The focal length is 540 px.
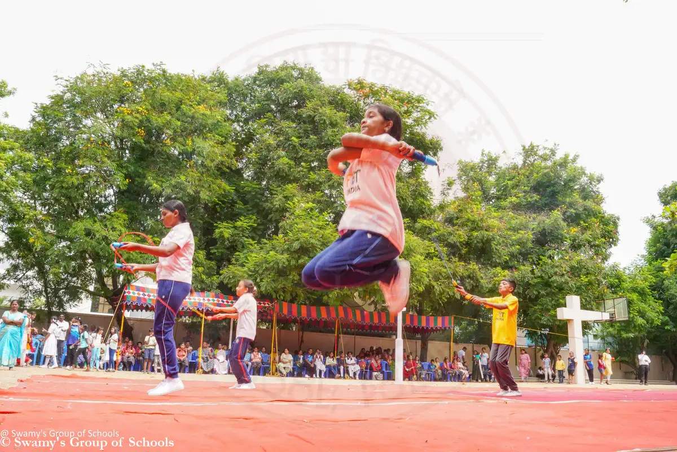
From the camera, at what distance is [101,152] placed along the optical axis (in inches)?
622

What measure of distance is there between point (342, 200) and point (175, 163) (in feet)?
18.4

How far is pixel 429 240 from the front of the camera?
58.4 feet

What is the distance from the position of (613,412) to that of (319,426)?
325 centimetres

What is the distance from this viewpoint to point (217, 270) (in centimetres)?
1850

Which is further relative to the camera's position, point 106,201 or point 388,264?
point 106,201

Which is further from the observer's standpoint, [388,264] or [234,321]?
[234,321]

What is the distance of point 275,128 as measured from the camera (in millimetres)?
17609

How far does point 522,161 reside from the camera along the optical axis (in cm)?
2741

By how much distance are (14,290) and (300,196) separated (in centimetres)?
2509

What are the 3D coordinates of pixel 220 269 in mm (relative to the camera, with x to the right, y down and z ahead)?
(-3933, 1443, 18047)

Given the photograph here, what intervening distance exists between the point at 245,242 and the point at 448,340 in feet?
49.9

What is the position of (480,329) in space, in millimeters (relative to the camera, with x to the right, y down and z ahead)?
(7288, 5267, 27609)

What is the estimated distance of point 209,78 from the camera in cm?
2059

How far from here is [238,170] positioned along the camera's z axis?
1970 cm

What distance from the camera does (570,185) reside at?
87.3 feet

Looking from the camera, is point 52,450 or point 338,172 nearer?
point 52,450

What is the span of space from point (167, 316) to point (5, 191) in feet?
44.2

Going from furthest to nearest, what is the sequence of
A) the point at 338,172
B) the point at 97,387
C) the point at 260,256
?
the point at 260,256 → the point at 97,387 → the point at 338,172

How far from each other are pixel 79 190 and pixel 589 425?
1564 centimetres

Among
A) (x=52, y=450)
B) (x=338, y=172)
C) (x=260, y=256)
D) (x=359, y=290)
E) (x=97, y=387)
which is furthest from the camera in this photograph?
(x=260, y=256)

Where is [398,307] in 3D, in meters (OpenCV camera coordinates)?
(0.41, 0.55, 3.64)

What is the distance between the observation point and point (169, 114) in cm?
1680
